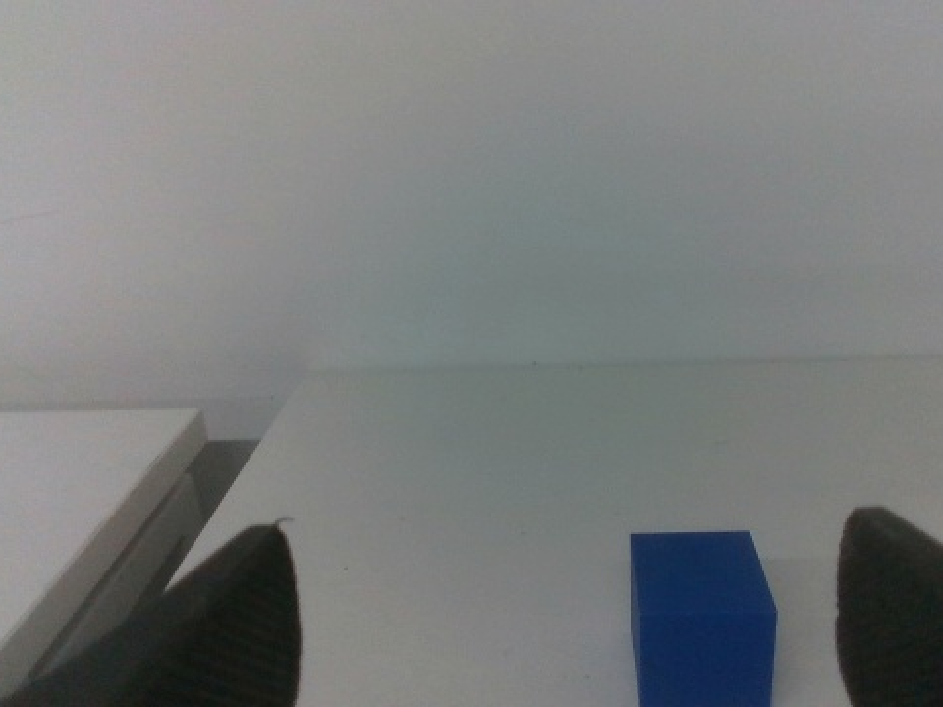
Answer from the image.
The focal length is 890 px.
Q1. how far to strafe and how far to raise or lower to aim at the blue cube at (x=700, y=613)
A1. 5.4 centimeters to the right, 12.7 centimeters down

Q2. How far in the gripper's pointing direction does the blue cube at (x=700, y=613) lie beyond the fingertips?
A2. 16.2 centimeters

